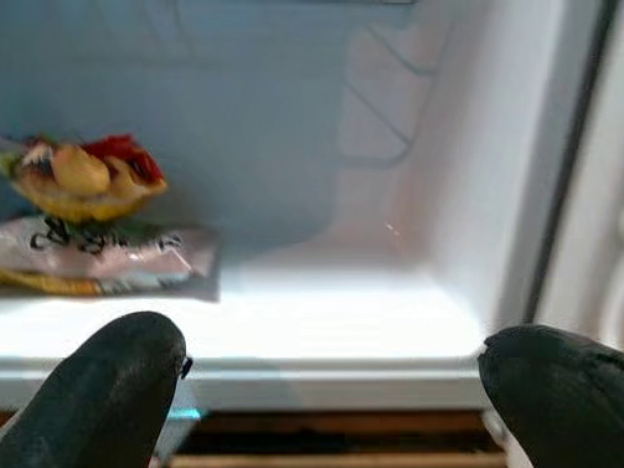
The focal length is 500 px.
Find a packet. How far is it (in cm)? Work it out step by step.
Pixel: (77, 210)
Endpoints: (80, 144), (81, 222)
Apparent span = √((81 - 80)² + (222 - 144)²) = 78 px
Actual span ≈ 4.8 cm
Distance = focal length × actual span / apparent span = 500 × 4.8 / 78 = 30.8 cm
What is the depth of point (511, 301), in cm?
26.1
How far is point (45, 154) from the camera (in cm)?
29.3
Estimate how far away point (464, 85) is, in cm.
30.4
